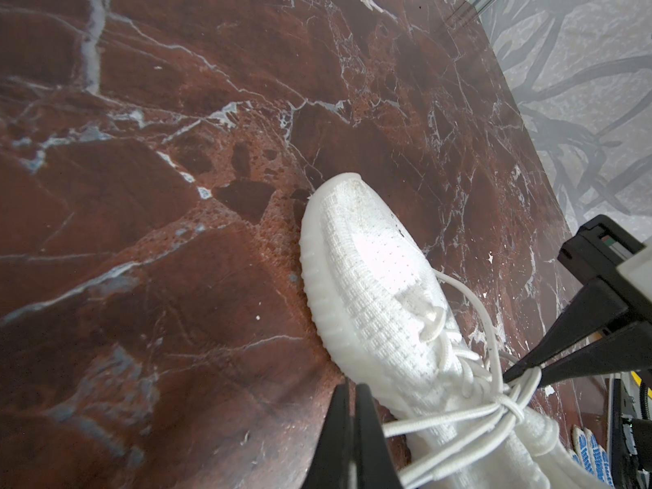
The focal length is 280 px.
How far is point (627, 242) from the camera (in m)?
0.158
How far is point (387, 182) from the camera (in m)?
0.227
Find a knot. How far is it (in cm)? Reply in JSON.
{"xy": [502, 399], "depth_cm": 12.9}
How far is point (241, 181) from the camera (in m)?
0.147
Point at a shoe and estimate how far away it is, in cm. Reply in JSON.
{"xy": [481, 442], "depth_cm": 11.9}
